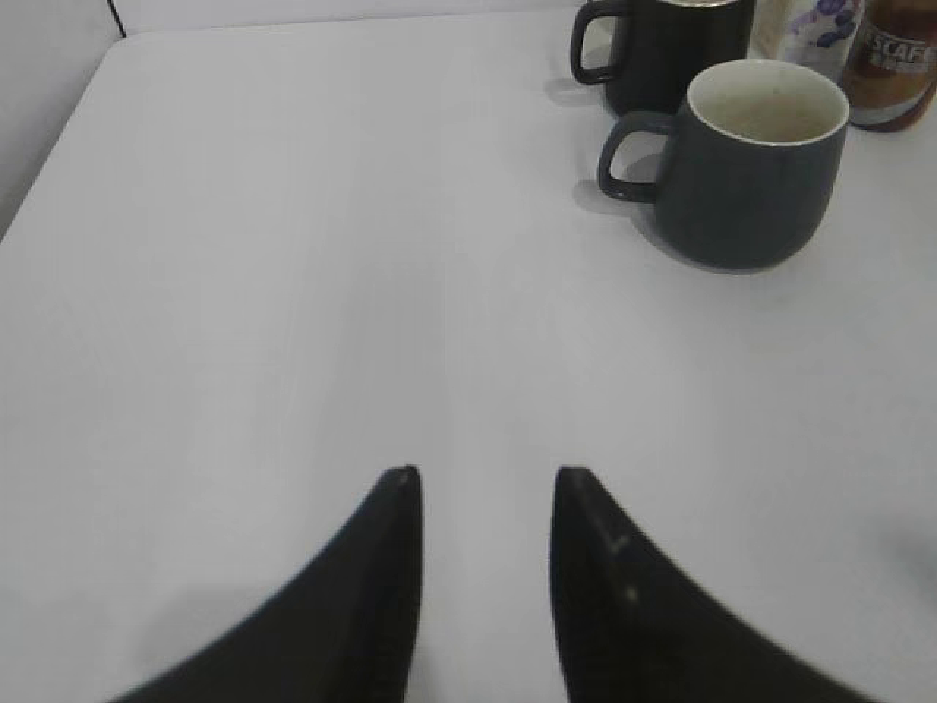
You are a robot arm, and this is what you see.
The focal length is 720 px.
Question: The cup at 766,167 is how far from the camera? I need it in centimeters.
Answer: 34.5

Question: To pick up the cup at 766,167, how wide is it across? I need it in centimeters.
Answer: 11.5

